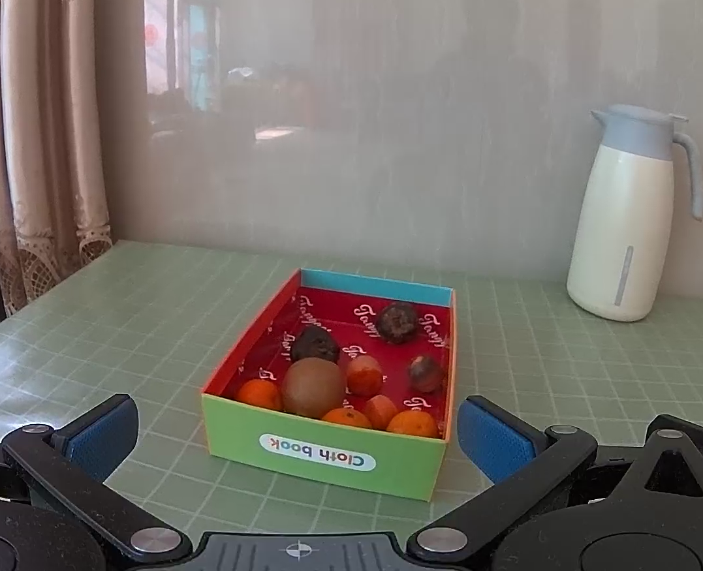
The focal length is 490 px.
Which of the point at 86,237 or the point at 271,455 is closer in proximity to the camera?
the point at 271,455

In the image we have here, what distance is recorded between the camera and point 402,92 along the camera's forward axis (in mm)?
625

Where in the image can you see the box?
(325,454)

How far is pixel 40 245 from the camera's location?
2.117ft

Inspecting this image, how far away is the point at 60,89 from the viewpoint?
2.028 ft

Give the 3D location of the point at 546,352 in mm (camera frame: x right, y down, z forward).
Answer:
(209, 70, 488)

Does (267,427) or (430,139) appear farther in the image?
(430,139)

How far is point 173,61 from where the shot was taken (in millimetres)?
656

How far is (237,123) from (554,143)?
0.45 meters

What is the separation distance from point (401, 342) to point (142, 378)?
250mm

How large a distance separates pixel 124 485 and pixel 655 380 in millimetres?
501

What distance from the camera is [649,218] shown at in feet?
1.64

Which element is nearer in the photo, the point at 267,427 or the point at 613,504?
the point at 613,504

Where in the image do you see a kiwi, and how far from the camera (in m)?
(313, 386), 0.347 m

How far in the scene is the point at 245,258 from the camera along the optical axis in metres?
0.68

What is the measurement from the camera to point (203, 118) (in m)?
0.68

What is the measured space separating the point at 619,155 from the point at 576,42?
0.591ft

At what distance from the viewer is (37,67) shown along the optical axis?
0.57m

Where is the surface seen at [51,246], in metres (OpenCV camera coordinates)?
(-0.471, -0.061, 0.665)
